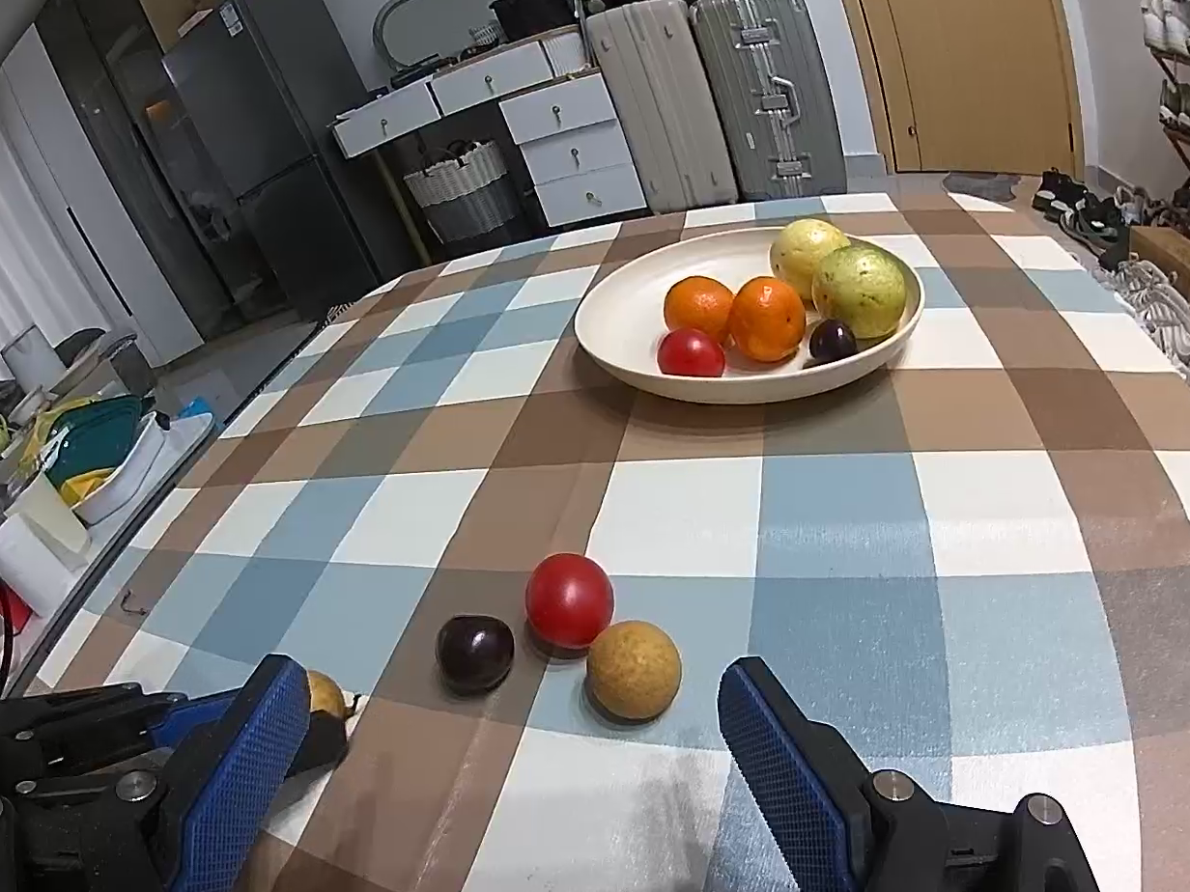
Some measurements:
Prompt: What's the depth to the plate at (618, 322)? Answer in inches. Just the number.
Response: 13.2

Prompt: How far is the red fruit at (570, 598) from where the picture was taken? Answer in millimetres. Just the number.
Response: 180

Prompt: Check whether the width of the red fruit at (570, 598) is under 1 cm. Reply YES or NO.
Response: NO

